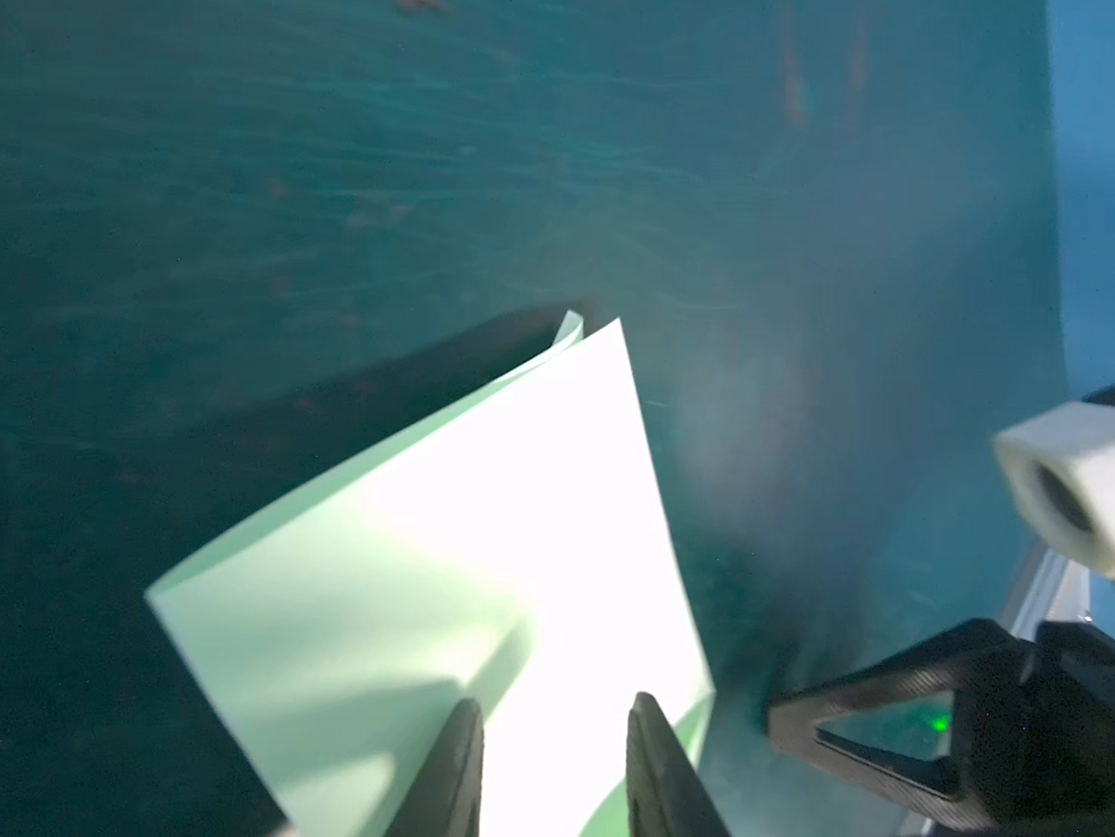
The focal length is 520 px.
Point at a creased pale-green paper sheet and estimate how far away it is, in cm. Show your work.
Pixel: (468, 565)
Edge pixels: (266, 783), (667, 528)
Apparent span = sqrt((667 - 266)**2 + (783 - 528)**2) = 475 px
Physical span ~ 10.1 cm
Depth = focal length * physical span / apparent span = 520 * 10.1 / 475 = 11.1 cm
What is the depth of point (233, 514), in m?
0.084
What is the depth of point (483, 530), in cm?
10.8
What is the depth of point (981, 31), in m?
0.261
